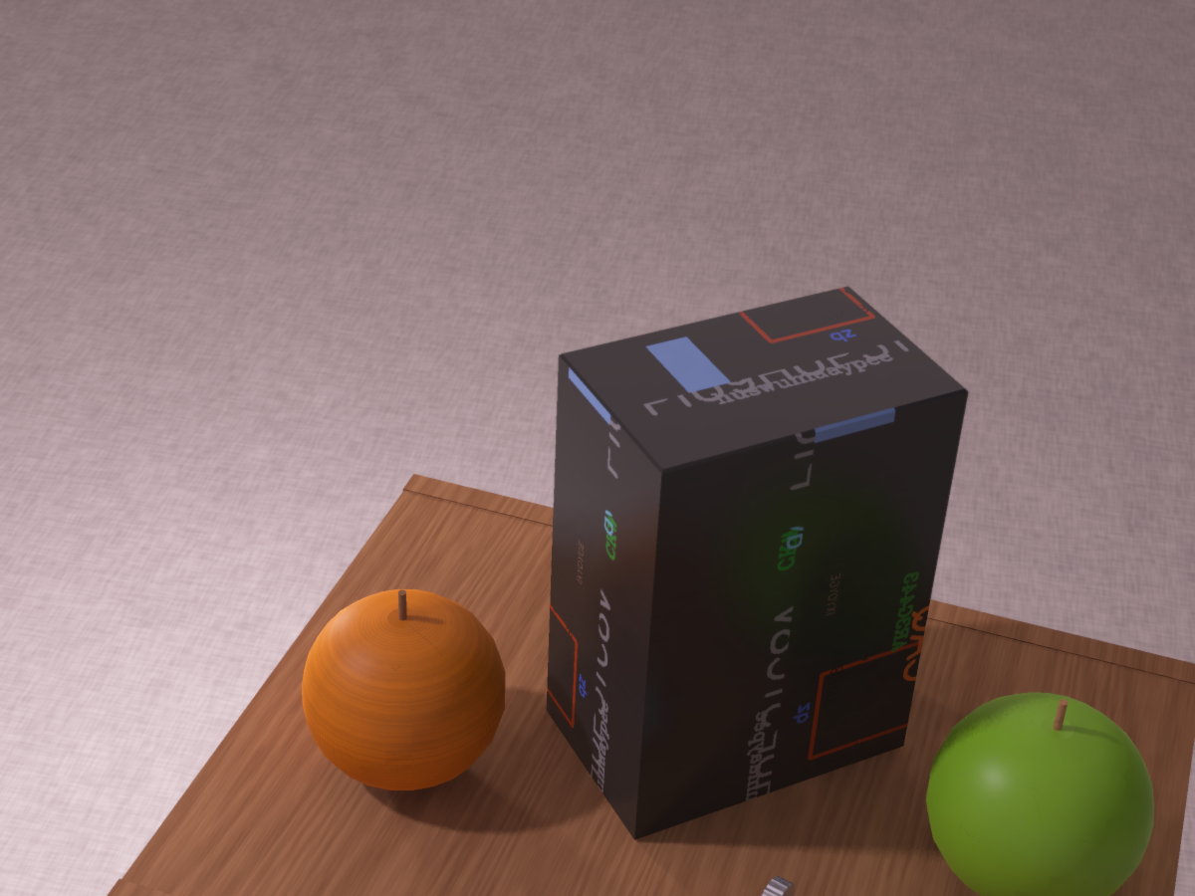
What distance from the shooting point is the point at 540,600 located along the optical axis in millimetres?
695

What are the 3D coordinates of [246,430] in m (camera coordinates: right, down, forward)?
(-0.299, -0.015, 1.649)

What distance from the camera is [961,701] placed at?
661 millimetres

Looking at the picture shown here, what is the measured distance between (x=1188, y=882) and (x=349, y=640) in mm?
859

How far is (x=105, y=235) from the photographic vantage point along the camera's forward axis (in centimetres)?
190.9

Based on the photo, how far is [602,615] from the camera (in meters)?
0.582

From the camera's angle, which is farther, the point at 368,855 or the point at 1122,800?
the point at 368,855

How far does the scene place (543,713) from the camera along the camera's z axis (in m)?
0.647

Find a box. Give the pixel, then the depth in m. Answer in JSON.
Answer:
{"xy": [744, 551], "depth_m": 0.552}

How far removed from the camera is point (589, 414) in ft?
1.821

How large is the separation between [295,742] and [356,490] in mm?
962

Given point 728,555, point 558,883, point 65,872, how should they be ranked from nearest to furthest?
point 728,555 < point 558,883 < point 65,872

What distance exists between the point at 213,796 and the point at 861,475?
229mm

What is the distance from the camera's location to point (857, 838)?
607mm

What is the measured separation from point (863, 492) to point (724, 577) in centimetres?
4.8

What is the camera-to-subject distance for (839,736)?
2.038 ft

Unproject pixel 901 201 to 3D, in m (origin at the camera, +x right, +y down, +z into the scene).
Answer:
(0.320, -0.259, 2.034)

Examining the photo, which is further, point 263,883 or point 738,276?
point 738,276
